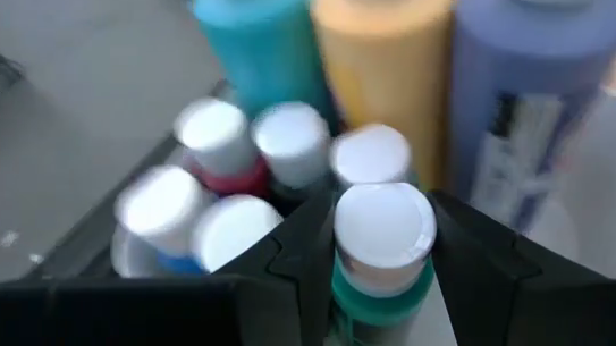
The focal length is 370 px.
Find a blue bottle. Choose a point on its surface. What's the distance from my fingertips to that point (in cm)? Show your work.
Where the fingertips would meet: at (383, 209), depth ≈ 11.0 cm
Blue bottle: at (546, 15), depth ≈ 9.7 cm
Forward = object depth - fingertip depth = 9.7 - 11.0 = -1.3 cm
Right of the fingertips ≈ 4.3 cm
Down from the fingertips ≈ -5.4 cm
Distance = √(forward² + right² + down²) = √((-1.3)² + 4.3² + (-5.4)²) = 7.0 cm
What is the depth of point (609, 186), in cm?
16.9
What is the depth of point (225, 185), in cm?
14.7
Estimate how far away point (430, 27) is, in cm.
11.2
